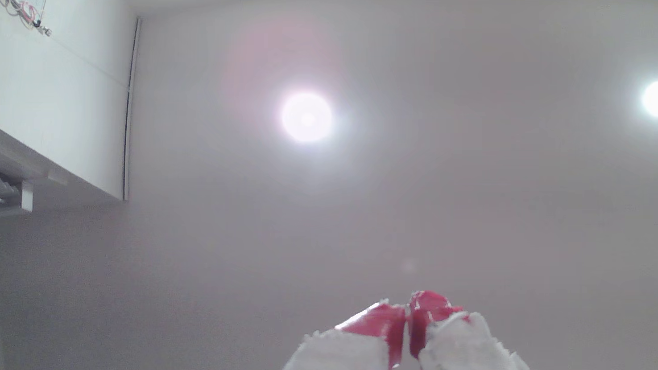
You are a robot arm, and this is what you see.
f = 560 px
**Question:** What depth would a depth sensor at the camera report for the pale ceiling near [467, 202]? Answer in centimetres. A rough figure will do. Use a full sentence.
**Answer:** From where the picture was taken, the pale ceiling near [467, 202] is about 100 cm away.

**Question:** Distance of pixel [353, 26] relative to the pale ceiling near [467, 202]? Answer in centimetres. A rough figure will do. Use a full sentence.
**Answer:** Taking depth into account, the pale ceiling near [467, 202] and pixel [353, 26] are 42 cm apart.

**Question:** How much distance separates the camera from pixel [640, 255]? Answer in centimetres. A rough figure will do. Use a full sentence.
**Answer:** Pixel [640, 255] lies at roughly 93 cm from the camera.

